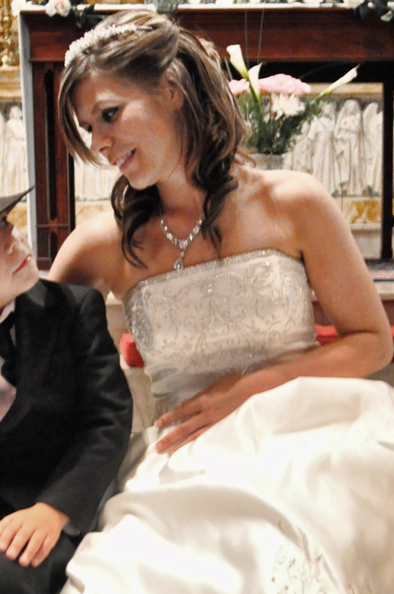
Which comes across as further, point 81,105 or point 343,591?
point 81,105

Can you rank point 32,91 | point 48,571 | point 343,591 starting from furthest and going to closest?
point 32,91, point 48,571, point 343,591

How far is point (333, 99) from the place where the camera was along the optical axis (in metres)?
7.63

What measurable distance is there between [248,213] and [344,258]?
22cm

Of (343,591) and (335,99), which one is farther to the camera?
(335,99)

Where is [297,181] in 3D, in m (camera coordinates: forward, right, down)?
(2.39, 0.21, -0.24)

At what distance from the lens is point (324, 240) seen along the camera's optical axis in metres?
2.36

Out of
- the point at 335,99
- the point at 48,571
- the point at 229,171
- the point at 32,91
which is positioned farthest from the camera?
the point at 335,99

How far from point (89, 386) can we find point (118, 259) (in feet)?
1.17

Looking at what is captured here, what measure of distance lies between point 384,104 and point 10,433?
5116 mm

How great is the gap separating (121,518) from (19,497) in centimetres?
29

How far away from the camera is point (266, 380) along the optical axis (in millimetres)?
2264

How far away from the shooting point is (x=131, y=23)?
2.17 m

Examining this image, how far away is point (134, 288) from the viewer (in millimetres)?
2399

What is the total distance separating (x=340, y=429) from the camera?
2010mm

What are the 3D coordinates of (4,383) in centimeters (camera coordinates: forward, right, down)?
(216, -37, 17)

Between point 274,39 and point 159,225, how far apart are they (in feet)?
10.7

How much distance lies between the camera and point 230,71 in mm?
5710

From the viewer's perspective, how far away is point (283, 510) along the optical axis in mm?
1712

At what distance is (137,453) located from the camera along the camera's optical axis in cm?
231

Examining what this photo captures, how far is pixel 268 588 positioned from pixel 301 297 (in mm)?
843

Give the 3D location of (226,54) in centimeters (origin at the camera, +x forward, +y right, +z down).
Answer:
(559, 14, -117)
